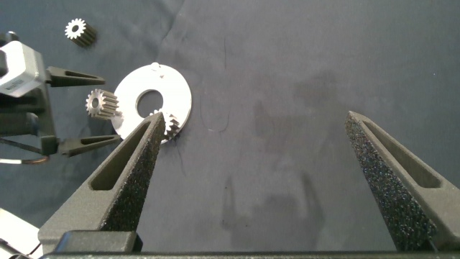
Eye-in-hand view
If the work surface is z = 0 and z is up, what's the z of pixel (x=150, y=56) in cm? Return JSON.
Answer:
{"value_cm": 0.0}
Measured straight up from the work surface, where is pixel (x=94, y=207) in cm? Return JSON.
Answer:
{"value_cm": 26.9}
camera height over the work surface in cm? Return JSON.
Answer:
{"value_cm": 33.5}
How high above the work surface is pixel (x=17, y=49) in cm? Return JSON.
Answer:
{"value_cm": 17.5}
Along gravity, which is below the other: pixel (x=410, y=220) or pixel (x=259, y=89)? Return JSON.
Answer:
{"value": "pixel (x=259, y=89)"}
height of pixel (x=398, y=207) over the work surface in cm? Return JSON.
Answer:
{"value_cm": 23.9}
